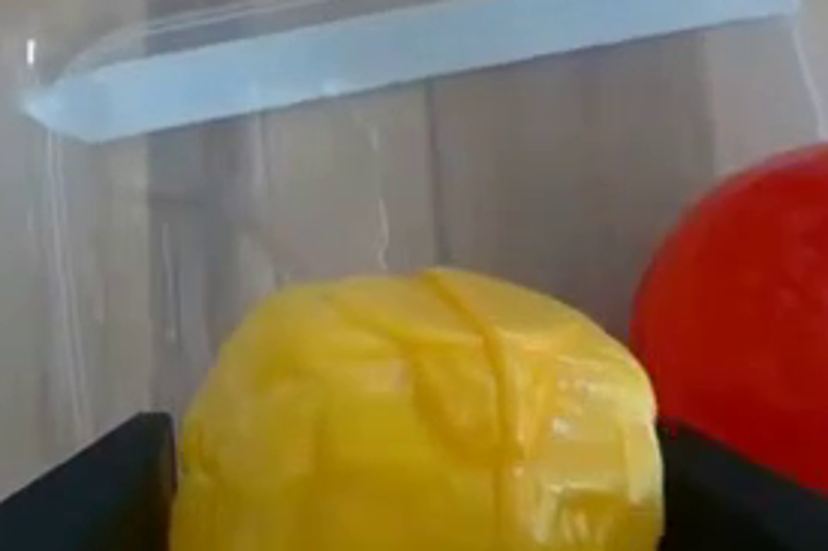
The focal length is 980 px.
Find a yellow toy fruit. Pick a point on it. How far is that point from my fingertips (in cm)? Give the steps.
Where the fingertips would meet: at (402, 457), depth ~ 10.9 cm
Yellow toy fruit: at (414, 531), depth ~ 7.8 cm
Ahead = object depth - fingertip depth = 7.8 - 10.9 = -3.1 cm
Right of the fingertips ~ -0.2 cm
Down from the fingertips ~ 0.1 cm
Distance = sqrt(ahead**2 + right**2 + down**2) = sqrt((-3.1)**2 + (-0.2)**2 + 0.1**2) = 3.1 cm
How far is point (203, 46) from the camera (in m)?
0.145
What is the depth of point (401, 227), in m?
0.142
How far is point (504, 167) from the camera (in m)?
0.142
